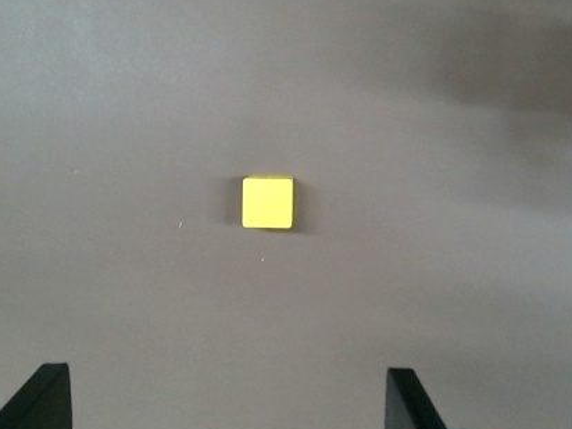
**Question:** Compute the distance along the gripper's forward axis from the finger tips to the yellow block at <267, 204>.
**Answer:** 37.2 centimetres

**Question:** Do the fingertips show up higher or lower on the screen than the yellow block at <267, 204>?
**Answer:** lower

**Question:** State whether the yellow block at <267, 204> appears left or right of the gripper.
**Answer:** right

